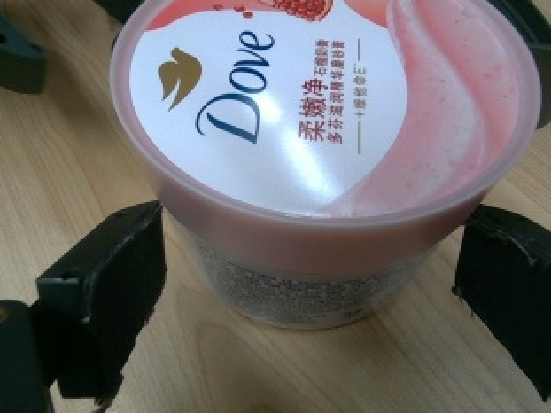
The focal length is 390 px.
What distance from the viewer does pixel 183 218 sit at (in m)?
0.07

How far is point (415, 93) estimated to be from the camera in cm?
8.3

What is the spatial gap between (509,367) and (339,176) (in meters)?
0.10

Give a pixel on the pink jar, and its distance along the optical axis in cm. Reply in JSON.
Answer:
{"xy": [323, 155], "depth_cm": 7.2}

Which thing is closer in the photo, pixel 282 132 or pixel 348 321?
pixel 282 132

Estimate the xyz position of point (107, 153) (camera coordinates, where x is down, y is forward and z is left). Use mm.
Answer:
(-23, 162, 71)

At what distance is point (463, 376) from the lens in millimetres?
118

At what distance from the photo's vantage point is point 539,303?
67mm

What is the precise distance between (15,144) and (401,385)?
0.18 metres

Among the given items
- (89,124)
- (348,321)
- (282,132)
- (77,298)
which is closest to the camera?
(77,298)

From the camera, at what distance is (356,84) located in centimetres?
8.3

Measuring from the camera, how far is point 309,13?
0.312 feet

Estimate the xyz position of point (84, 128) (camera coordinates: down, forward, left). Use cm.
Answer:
(-3.5, 16.9, 8.5)

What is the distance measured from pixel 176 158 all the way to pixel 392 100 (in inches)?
1.82

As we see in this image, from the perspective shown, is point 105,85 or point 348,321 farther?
point 105,85

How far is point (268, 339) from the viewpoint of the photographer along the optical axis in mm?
123

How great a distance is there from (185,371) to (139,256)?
6.2 cm

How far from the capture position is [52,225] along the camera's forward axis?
143 millimetres
